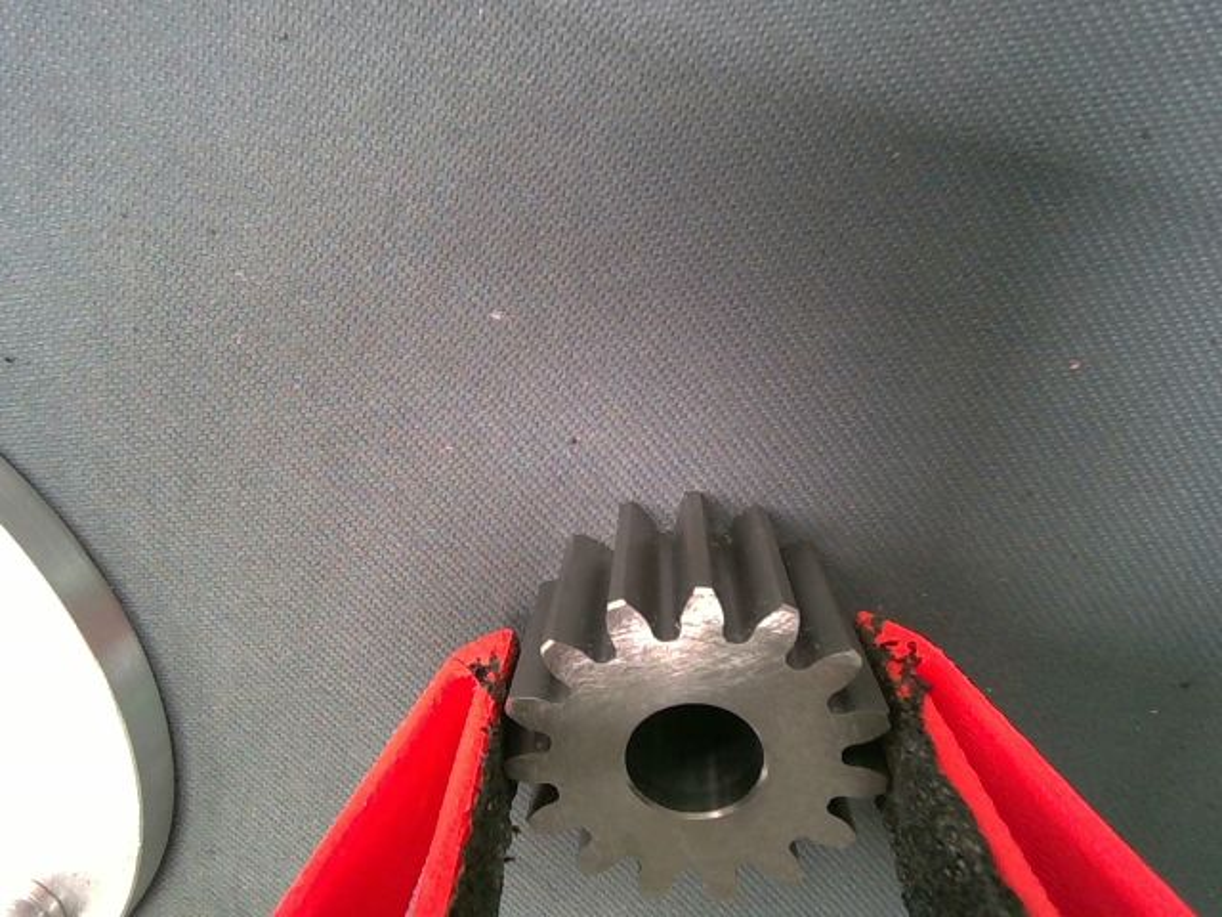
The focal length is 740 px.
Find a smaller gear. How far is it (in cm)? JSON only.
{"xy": [692, 736], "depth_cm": 8.6}
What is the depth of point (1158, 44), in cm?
7.3
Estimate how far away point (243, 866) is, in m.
0.12
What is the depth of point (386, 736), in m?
0.10
